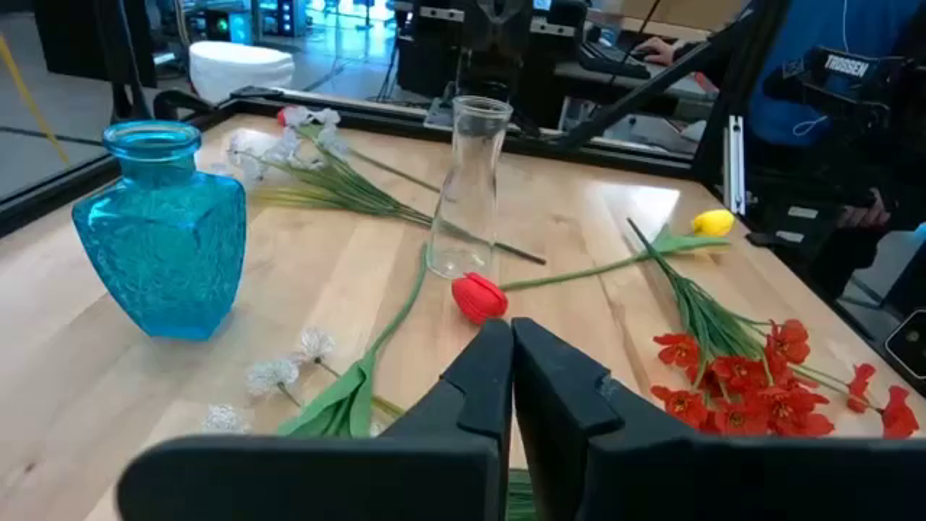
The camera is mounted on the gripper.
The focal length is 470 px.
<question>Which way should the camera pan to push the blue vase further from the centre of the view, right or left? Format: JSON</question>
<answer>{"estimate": "right"}</answer>
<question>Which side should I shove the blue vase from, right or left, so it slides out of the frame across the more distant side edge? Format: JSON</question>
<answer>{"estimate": "left"}</answer>
